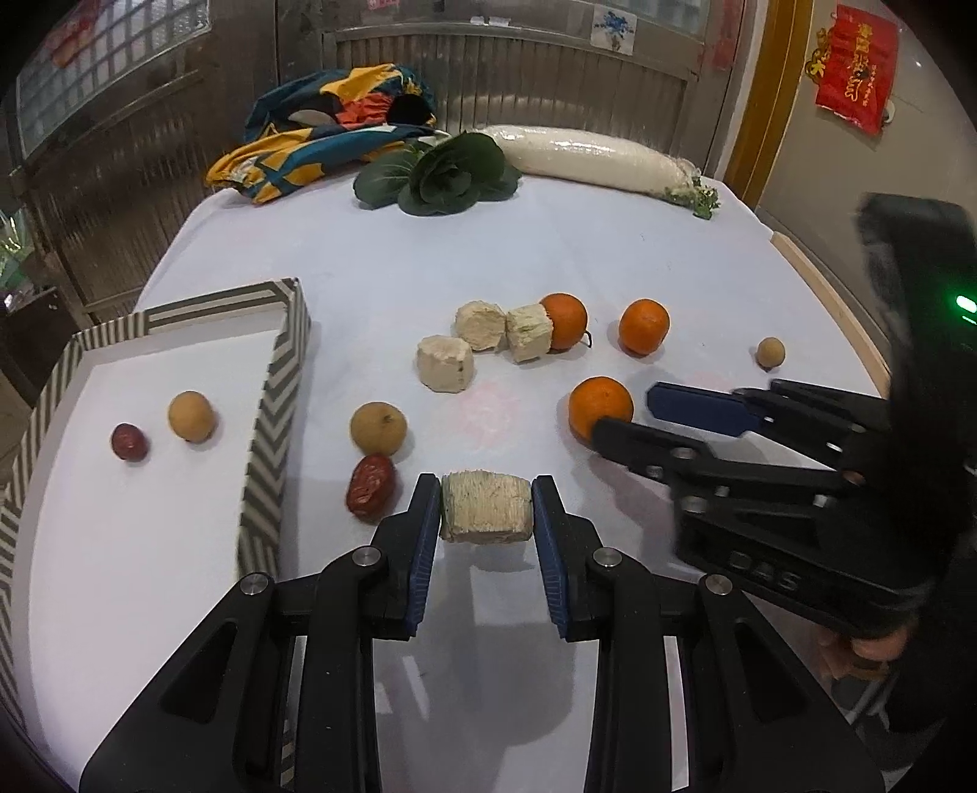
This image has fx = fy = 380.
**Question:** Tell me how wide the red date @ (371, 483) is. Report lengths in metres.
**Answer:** 0.018 m

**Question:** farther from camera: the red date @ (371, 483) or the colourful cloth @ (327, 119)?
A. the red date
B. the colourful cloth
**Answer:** B

